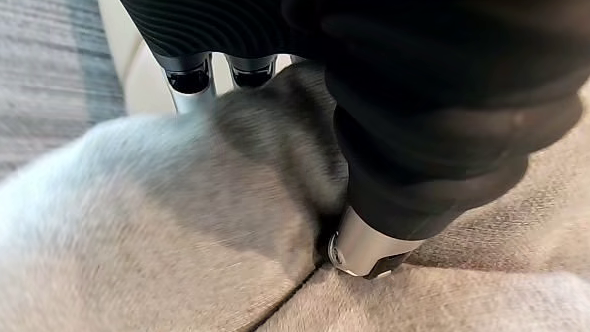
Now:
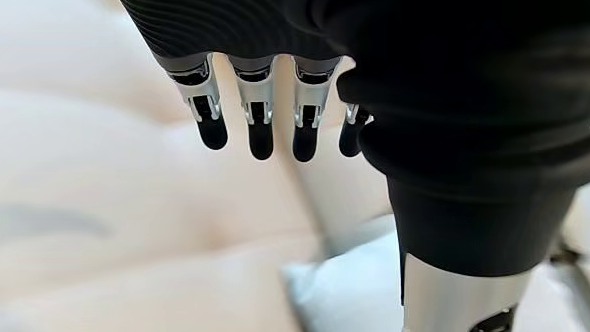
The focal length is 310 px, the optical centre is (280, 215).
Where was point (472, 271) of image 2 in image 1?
on the gripper
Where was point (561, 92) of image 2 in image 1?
on the gripper
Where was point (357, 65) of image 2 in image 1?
on the gripper
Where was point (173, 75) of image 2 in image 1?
on the gripper
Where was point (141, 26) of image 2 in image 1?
on the gripper
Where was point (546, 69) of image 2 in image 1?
on the gripper
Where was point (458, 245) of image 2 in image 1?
on the gripper
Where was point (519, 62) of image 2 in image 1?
on the gripper
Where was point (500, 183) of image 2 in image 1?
on the gripper
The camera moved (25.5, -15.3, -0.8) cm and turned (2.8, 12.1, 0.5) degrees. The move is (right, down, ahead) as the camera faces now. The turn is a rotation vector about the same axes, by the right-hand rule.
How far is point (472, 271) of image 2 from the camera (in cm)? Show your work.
Match in image 1: it moves with the camera, so can't triangulate
Estimated depth ≈ 6.3 cm
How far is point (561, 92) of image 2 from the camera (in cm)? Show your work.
Match in image 1: it moves with the camera, so can't triangulate
Estimated depth ≈ 4.7 cm
